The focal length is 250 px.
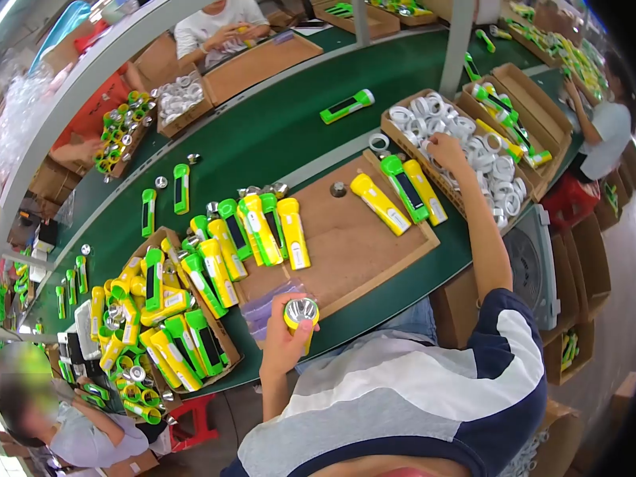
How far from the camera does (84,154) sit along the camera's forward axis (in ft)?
1.983

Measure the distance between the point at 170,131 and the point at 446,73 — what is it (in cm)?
94.0

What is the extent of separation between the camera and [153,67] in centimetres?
127.9

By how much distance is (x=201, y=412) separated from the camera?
989 mm

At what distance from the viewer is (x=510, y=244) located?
2.159 feet

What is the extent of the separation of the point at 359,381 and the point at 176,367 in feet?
1.343

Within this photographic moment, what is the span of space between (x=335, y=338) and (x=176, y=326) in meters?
0.377

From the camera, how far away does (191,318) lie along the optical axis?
18.77 inches

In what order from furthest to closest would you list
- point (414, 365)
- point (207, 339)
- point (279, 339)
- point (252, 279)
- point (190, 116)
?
1. point (190, 116)
2. point (252, 279)
3. point (207, 339)
4. point (279, 339)
5. point (414, 365)

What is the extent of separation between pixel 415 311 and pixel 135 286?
0.743 m

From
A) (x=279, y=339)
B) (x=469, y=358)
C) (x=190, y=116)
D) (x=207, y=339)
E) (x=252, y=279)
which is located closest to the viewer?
(x=469, y=358)

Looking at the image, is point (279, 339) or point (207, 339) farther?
point (207, 339)

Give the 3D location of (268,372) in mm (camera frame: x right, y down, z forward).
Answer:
(-77, 220, 354)

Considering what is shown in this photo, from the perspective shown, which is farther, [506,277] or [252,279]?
[252,279]

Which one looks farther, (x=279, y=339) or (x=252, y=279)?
(x=252, y=279)

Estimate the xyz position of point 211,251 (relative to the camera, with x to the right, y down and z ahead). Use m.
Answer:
(-0.246, 0.031, 0.530)

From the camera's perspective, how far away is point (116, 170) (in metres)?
0.736

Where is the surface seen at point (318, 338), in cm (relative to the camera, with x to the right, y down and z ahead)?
(0.5, 24.7, 57.1)

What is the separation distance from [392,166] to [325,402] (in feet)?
1.626

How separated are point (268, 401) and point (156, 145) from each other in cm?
100.7

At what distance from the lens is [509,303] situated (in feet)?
0.926

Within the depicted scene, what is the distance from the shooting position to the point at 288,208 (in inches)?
21.90

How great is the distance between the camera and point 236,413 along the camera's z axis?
925 millimetres
